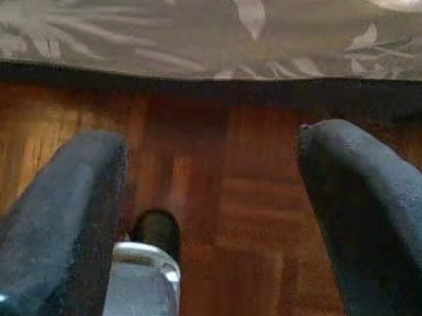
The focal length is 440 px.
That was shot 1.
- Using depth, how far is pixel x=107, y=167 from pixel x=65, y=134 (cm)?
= 63.7
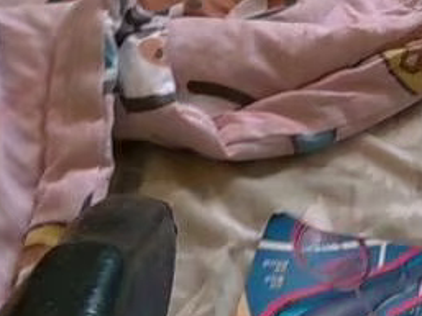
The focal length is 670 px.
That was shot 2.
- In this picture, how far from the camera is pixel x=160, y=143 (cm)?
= 46.1
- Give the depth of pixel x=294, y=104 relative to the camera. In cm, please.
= 47.4
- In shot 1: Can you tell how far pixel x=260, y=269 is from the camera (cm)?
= 70.7
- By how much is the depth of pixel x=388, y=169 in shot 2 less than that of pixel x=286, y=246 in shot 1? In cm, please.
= 24.9
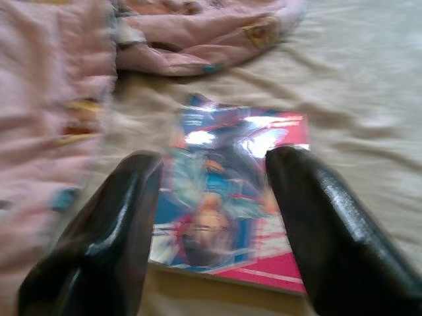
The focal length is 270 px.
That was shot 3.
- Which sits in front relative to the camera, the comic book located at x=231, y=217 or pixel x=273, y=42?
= comic book located at x=231, y=217
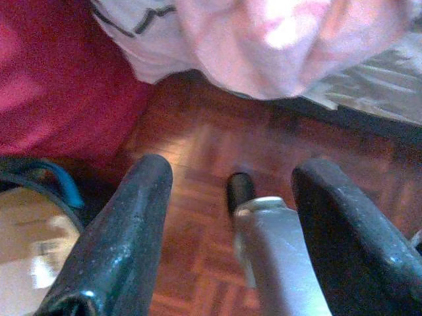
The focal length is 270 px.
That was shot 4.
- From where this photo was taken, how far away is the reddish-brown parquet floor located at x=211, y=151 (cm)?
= 65.8
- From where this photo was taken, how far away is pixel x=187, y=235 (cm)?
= 65.7
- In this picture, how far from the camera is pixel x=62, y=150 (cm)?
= 44.9
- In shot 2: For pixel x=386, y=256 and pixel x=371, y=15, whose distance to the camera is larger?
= pixel x=371, y=15
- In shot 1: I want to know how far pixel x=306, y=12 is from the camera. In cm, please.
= 31.3
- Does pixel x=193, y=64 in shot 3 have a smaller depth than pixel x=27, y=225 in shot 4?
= Yes.
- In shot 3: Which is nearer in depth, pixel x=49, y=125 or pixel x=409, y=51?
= pixel x=49, y=125
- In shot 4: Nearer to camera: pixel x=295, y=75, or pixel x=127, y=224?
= pixel x=127, y=224
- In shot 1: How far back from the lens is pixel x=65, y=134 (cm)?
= 68.1
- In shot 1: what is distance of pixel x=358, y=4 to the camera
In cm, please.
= 30.1
